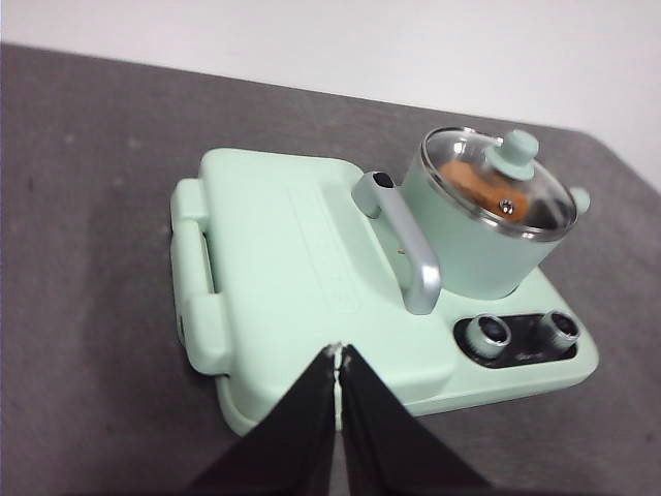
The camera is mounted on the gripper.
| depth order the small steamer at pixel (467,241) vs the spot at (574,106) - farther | The spot at (574,106). |
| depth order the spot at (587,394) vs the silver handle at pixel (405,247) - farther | The spot at (587,394). |
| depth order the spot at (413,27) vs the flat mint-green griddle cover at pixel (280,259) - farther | The spot at (413,27). |
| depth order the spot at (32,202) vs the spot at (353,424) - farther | The spot at (32,202). |
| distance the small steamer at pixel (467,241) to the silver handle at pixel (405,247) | 2.8 inches. |
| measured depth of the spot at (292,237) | 14.8 inches. |
